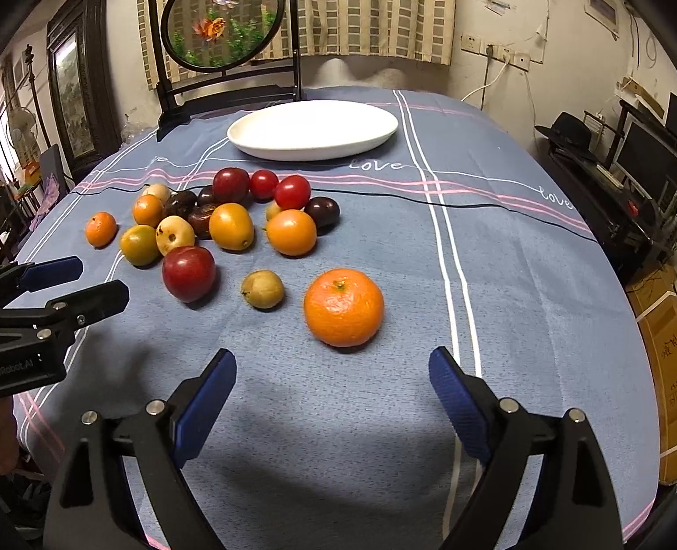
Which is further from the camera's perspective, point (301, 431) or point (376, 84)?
point (376, 84)

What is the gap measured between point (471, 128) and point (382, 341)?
445 millimetres

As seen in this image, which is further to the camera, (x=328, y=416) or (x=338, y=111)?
(x=338, y=111)

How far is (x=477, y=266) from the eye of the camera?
195 mm

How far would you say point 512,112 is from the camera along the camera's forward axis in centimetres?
88.6

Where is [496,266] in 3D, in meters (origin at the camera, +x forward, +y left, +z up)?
(0.192, -0.129, 0.007)

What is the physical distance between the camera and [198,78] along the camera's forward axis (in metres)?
0.936

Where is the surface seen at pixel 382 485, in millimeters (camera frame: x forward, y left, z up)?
(103, -23, -105)

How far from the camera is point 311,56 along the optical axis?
87.7 cm

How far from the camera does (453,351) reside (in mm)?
149

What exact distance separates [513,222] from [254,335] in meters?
0.247

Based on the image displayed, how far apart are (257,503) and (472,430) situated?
0.110m

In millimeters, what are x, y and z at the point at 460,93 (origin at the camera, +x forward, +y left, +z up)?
(900, -538, 800)

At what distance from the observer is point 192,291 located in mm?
164

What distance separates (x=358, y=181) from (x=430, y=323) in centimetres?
17.3

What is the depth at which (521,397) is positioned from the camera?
0.121 metres

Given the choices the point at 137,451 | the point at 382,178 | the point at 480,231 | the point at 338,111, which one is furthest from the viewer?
the point at 338,111

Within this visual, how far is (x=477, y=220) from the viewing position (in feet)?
0.746

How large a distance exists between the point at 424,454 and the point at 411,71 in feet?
4.145

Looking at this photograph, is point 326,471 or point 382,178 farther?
point 382,178

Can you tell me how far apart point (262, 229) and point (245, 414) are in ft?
0.522

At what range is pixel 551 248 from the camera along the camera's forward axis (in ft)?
0.654

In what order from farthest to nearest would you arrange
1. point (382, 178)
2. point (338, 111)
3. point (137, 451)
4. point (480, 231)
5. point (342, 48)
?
point (342, 48), point (338, 111), point (382, 178), point (480, 231), point (137, 451)
